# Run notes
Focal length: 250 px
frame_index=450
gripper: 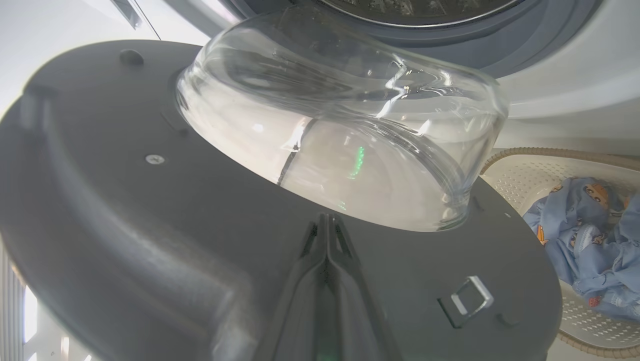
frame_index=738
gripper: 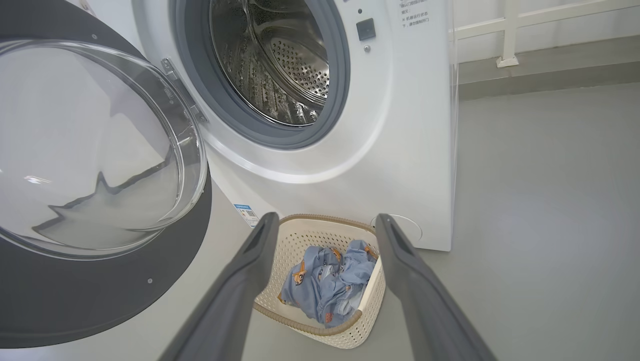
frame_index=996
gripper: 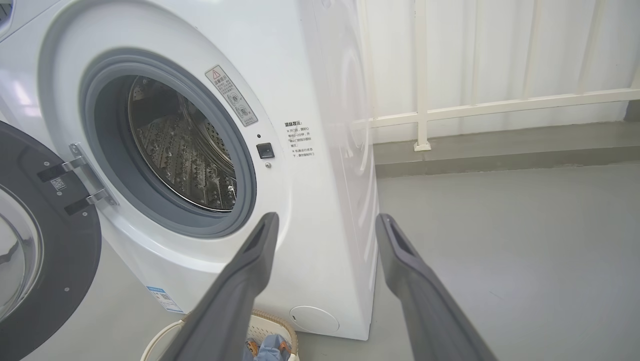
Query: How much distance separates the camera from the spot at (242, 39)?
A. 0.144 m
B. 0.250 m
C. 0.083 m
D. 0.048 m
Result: B
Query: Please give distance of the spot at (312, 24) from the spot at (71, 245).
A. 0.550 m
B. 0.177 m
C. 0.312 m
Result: A
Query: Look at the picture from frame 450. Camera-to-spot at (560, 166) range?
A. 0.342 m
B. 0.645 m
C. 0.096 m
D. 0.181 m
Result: A
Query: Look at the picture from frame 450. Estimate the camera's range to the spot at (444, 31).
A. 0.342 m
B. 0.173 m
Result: A
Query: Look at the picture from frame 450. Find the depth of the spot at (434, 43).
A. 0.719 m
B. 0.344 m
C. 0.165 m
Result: B
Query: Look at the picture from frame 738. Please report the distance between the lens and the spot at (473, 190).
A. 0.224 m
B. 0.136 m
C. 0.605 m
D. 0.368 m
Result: C
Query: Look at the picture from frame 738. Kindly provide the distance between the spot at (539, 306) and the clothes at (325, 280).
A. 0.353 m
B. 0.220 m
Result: A
